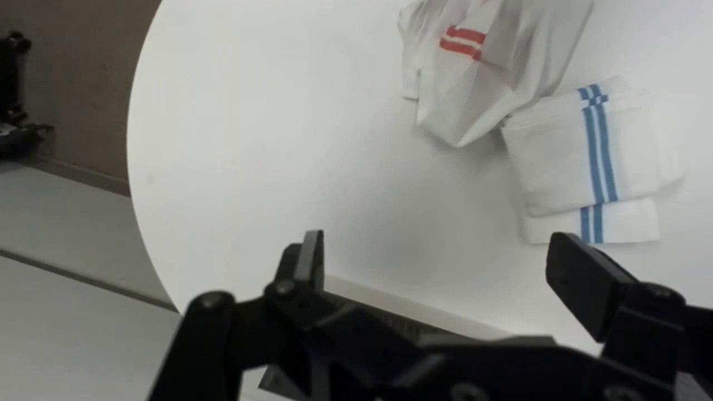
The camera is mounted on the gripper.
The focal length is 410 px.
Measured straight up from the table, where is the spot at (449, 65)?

It's 102 mm up.

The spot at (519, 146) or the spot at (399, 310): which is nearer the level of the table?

The spot at (399, 310) is lower.

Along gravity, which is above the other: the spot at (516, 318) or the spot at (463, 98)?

The spot at (463, 98) is higher.

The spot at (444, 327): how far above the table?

Its height is 40 mm.

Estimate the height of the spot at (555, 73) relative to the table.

Its height is 18 mm.

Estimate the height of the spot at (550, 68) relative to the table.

It's 26 mm up.

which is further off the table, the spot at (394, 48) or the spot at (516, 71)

It's the spot at (516, 71).

